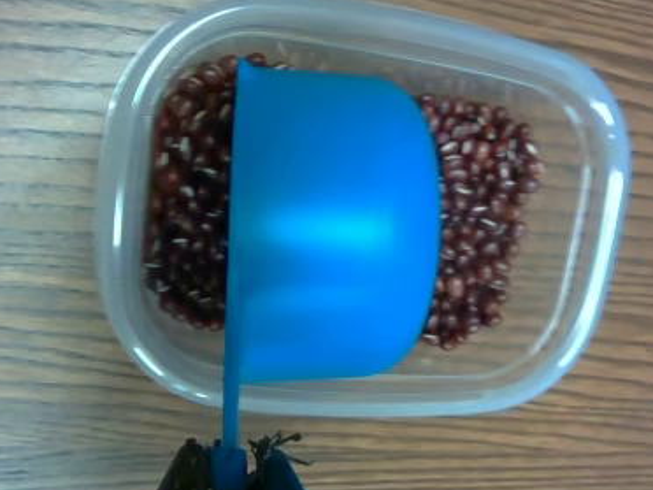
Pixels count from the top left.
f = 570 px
Which one's further back, the spot at [397, 450] or the spot at [48, 406]? Answer in a sentence.
Between the spot at [397, 450] and the spot at [48, 406], the object deeper in the scene is the spot at [397, 450].
how far away is the spot at [513, 450] from the camera in this shot
Answer in a sentence.
As far as I can tell, the spot at [513, 450] is 292 millimeters from the camera.
Judging by depth only, is the spot at [30, 183] nearer to the viewer than the spot at [650, 216]? (yes/no)
Yes
Please tell me the depth of the spot at [430, 50] as seen from the camera. Answer in a sentence.
Measured from the camera, the spot at [430, 50] is 173 millimeters away.
Give the depth of the spot at [186, 469] relative to the camera. Answer in a sentence.
The estimated depth of the spot at [186, 469] from the camera is 75 millimeters.
How long would a straight line from the spot at [430, 50] to the spot at [650, 216] be? Answer in a sentence.
The vector from the spot at [430, 50] to the spot at [650, 216] has a length of 179 millimeters.
